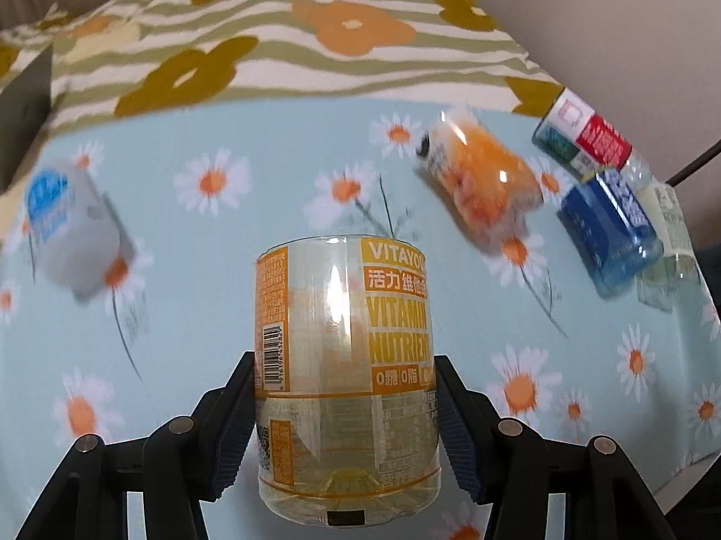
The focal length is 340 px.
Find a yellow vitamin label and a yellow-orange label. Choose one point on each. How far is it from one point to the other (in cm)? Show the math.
Yellow vitamin label: at (280, 430), depth ~ 8.3 cm
Yellow-orange label: at (271, 286), depth ~ 9.7 cm
Offset in the image plane ~ 3.9 cm
Depth offset = 9.7 - 8.3 = 1.4 cm
Distance = sqrt(offset in the image plane**2 + depth offset**2) = sqrt(3.9**2 + 1.4**2) = 4.1 cm
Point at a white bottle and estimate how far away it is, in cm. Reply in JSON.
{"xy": [74, 230], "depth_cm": 15.1}
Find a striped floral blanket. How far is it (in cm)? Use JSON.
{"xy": [384, 29], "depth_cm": 65.5}
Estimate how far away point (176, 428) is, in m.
0.071
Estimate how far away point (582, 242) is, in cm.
24.6
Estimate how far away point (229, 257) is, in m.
0.211
